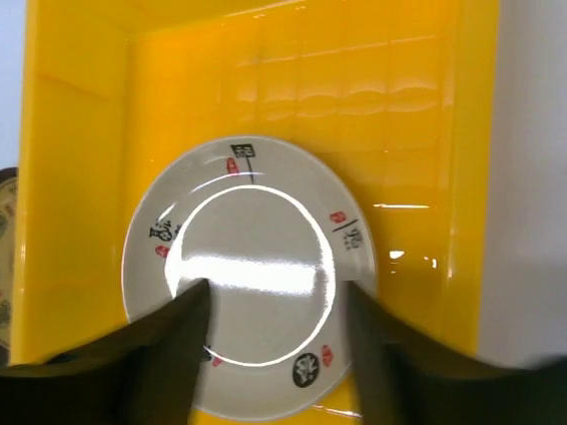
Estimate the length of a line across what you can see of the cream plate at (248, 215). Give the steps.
Actual size ≈ 14.7 cm
Opposite edges: (170, 166), (337, 382)
Size in pixels = √((337 − 170)² + (382 − 166)²) = 273 px
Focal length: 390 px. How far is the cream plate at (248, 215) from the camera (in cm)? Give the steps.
Depth = focal length × actual size / size in pixels = 390 × 14.7 / 273 = 21.0 cm
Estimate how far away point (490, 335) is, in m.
0.178
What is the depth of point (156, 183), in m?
0.226
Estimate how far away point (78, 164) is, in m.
0.247
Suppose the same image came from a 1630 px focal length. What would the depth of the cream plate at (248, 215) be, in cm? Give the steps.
Depth = focal length × actual size / size in pixels = 1630 × 14.7 / 273 = 87.8 cm
